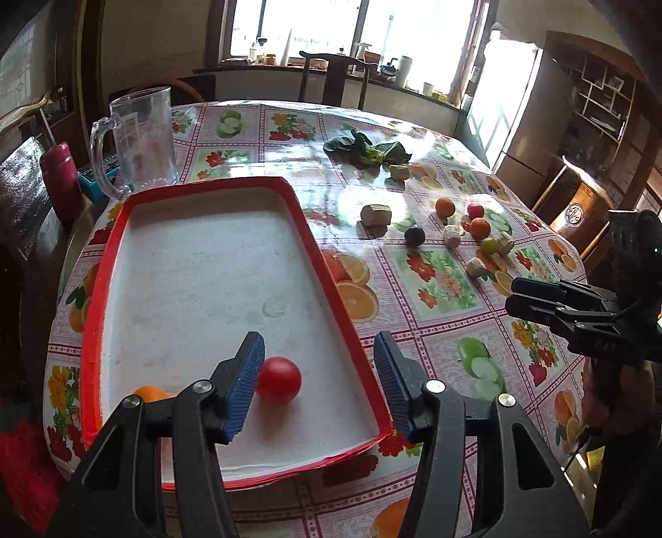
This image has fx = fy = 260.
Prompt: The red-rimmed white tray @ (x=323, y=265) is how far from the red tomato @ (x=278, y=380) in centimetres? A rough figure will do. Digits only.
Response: 11

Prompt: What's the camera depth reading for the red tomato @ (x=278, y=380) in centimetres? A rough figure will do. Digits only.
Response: 15

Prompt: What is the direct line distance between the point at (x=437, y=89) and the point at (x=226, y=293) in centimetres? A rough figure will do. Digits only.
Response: 205

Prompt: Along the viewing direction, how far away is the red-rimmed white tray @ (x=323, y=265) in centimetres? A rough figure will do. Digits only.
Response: 22

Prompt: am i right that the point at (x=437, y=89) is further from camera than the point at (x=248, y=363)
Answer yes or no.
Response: yes

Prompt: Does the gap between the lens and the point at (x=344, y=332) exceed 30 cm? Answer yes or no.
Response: no

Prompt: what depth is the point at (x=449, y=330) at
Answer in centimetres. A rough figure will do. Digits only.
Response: 23

